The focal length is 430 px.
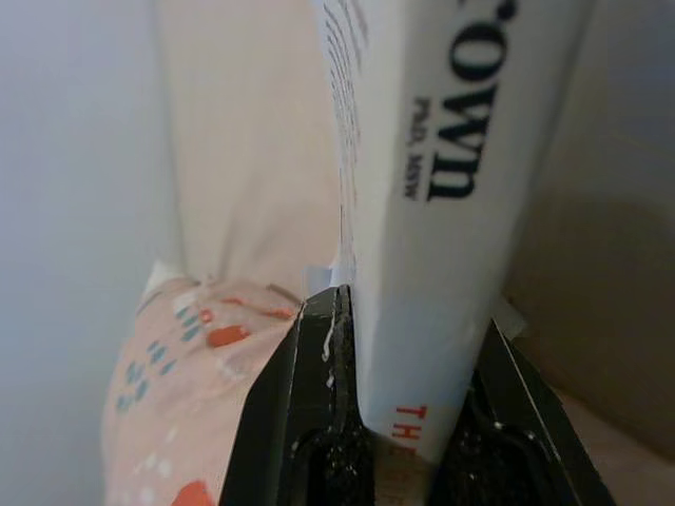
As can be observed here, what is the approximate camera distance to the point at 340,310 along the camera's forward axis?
0.077 meters

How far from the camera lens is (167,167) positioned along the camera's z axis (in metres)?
0.787

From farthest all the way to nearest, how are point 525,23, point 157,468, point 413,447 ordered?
point 157,468, point 413,447, point 525,23

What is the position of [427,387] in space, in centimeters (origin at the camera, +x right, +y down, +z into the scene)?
(1.2, 1.8, 5.7)

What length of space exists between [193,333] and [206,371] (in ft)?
0.193

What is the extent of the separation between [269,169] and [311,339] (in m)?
0.311

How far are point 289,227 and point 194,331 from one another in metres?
0.105

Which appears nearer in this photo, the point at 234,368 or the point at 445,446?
the point at 445,446

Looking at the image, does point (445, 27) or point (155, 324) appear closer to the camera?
point (445, 27)

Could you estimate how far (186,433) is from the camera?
0.725 ft

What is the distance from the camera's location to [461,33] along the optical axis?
41 mm

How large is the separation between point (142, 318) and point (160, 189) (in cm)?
44.3

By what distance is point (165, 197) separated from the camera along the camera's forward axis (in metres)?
0.788

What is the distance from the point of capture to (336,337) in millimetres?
72

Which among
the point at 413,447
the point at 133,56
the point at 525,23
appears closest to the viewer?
the point at 525,23

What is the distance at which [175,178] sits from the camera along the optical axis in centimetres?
78.8

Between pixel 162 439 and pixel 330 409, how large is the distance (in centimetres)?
20.9

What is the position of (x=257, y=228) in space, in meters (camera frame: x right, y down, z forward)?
(-0.078, -0.023, 0.410)

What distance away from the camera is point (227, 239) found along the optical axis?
1.714 feet

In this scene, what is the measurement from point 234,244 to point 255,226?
0.090 meters

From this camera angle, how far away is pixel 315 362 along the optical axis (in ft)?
0.224

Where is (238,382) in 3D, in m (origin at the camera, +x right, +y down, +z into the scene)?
(-0.053, 0.068, 0.227)

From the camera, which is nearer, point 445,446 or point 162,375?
point 445,446
